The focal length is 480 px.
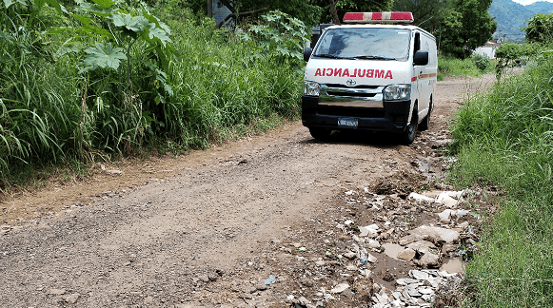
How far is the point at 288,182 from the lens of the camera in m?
6.01

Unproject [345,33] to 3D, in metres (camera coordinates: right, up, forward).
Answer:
(1.21, 2.13, 8.62)

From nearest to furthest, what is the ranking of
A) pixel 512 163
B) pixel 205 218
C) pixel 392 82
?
pixel 205 218, pixel 512 163, pixel 392 82

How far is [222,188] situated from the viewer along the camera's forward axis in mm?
5713

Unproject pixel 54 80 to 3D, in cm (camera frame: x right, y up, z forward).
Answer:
(-269, 89, 585)

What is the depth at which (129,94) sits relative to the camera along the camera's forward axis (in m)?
6.70

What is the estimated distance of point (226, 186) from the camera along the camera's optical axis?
5796mm

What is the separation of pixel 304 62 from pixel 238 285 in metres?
9.19

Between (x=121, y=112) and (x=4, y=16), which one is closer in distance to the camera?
(x=4, y=16)

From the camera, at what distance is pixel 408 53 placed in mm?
8147

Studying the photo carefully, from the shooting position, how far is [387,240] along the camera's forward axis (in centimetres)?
468

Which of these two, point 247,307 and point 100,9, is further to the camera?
point 100,9

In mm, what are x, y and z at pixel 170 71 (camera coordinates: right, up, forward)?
(-1584, 1232, 7253)

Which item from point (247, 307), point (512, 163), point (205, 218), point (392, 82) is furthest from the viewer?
point (392, 82)

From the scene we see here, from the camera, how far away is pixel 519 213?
181 inches

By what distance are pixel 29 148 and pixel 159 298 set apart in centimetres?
309

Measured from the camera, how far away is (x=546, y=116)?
6191 mm

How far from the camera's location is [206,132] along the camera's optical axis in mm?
7944

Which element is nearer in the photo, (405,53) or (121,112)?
(121,112)

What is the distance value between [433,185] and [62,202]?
4490mm

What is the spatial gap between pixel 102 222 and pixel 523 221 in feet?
12.9

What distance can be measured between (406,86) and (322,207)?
11.4ft

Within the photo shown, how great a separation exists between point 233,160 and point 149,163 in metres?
1.26
